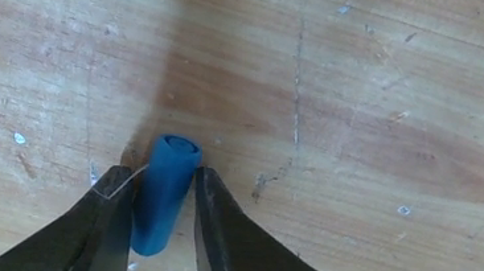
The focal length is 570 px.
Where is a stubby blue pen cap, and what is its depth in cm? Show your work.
Position in the image: (173, 159)
Edges: (140, 188), (181, 203)
Apparent size = sqrt((181 - 140)**2 + (203 - 188)**2) = 44 px
Real size ~ 1.1 cm
Distance from the camera = focal length * real size / apparent size = 570 * 1.1 / 44 = 14.2 cm
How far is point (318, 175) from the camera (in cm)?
14.9
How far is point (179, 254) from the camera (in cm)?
15.9
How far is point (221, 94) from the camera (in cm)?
14.4
